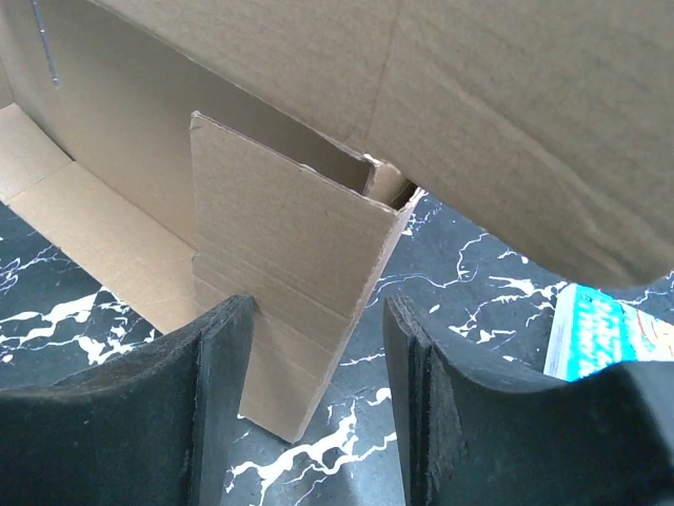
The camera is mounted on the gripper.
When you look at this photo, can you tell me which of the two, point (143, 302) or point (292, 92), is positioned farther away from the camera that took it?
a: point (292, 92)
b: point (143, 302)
b

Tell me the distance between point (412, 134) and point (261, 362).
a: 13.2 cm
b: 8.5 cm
a

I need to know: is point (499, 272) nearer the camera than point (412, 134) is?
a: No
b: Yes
a

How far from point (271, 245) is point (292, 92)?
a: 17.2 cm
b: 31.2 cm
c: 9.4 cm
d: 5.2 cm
d

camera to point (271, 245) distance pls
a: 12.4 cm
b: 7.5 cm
a

